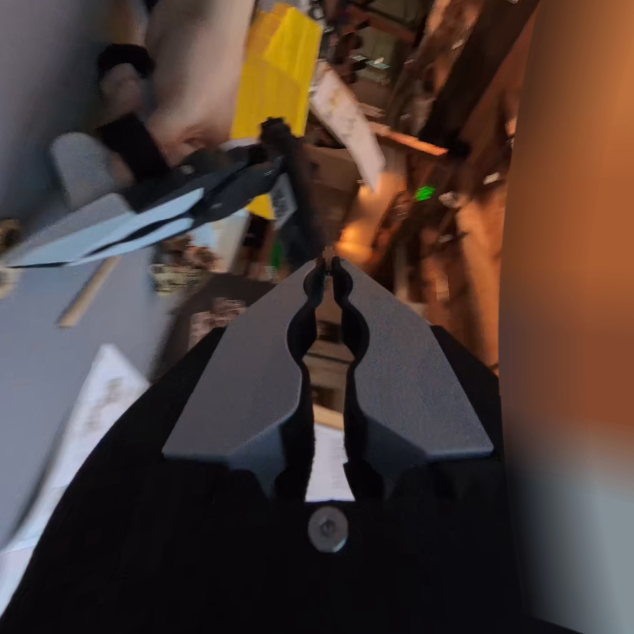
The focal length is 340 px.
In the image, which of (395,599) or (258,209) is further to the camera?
(258,209)

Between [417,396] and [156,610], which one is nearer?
[156,610]

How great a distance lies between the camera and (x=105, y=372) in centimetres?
33.1

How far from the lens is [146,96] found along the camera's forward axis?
0.207 m

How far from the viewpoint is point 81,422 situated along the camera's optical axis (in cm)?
30.4

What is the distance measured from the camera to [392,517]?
54mm

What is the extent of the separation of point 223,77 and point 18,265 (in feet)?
0.508

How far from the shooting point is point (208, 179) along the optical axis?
19.4 centimetres

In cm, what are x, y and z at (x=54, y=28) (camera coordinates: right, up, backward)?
(-13.4, 14.9, -17.1)

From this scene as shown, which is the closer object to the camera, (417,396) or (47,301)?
(417,396)

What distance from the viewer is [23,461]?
247 millimetres

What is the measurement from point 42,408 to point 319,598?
281 mm

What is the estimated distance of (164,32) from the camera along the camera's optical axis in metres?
0.196

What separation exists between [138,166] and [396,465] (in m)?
0.199

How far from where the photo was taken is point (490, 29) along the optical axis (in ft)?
12.926

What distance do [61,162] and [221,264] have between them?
0.450 meters

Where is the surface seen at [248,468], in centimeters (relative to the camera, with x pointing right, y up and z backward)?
(-1.3, -2.8, -6.9)

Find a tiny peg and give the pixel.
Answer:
(328, 254)
